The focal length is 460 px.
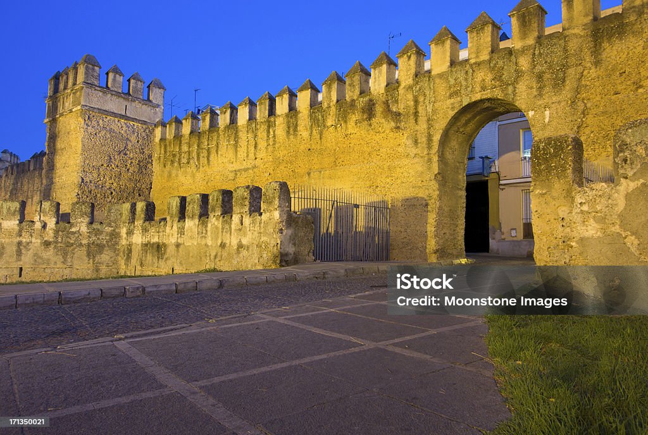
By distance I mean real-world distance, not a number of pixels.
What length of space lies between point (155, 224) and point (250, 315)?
9375 mm

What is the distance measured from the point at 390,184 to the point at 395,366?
1060 cm

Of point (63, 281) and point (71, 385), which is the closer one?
point (71, 385)

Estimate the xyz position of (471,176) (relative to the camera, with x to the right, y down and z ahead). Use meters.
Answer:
(6.41, -1.77, 19.89)

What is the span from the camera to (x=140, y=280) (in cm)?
706

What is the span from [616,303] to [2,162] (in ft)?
107

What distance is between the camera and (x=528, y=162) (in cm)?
1800

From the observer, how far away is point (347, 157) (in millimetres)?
14273

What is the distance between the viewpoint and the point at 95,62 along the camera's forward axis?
18672mm

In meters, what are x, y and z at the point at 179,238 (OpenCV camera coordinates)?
(-3.79, 0.56, 12.01)

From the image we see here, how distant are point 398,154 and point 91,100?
42.6 ft

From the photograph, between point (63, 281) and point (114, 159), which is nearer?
point (63, 281)

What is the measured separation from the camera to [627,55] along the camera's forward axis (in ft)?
30.5

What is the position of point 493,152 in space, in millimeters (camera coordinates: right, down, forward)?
(7141, -2763, 19328)

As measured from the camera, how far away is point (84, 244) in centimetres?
1447

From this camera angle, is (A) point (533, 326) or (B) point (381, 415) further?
(A) point (533, 326)

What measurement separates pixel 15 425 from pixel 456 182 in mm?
11996

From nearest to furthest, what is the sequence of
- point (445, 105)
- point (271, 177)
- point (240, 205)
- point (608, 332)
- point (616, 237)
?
point (608, 332) < point (616, 237) < point (240, 205) < point (445, 105) < point (271, 177)

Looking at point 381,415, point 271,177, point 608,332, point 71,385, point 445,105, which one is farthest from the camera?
point 271,177

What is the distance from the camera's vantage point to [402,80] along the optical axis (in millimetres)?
12922

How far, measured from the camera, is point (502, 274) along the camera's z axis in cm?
864

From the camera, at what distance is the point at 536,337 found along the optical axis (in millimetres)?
3229

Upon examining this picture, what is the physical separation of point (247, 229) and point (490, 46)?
7.37 meters
